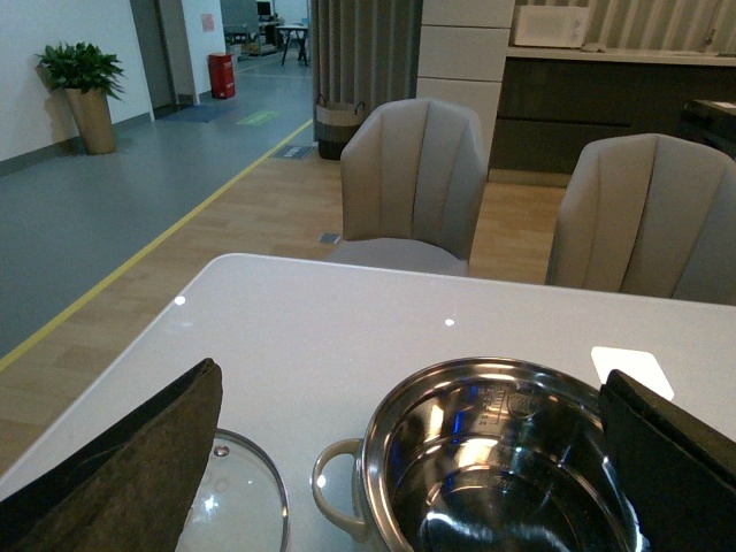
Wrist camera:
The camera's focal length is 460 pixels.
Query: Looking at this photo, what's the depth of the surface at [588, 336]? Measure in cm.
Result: 70.2 cm
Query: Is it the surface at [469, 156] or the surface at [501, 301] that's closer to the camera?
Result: the surface at [501, 301]
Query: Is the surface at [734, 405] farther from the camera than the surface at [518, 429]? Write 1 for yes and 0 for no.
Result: 1
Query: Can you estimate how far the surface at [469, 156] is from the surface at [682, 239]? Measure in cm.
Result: 59.7 cm
